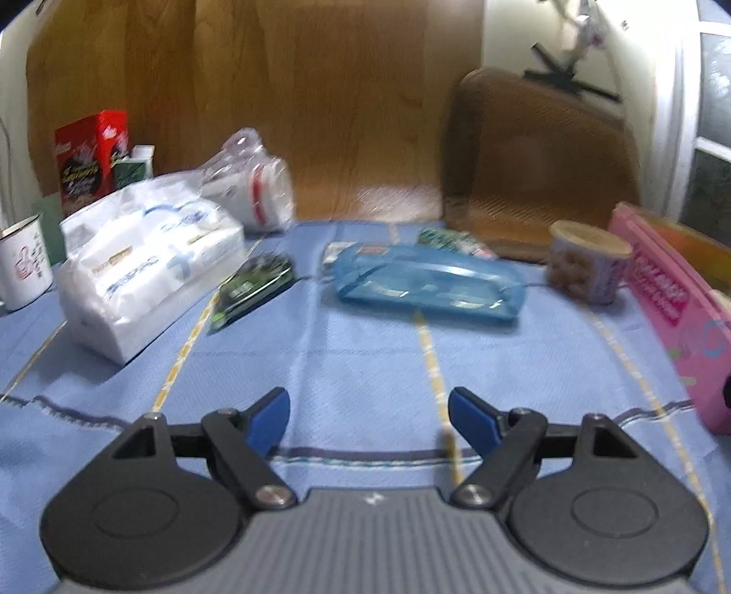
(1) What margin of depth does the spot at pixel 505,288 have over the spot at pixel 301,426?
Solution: Approx. 79 mm
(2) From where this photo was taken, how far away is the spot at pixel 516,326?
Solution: Approx. 233 mm
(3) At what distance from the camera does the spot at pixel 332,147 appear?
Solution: Approx. 432 mm
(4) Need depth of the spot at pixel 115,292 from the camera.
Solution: Approx. 165 mm
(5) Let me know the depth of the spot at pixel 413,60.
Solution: Approx. 371 mm
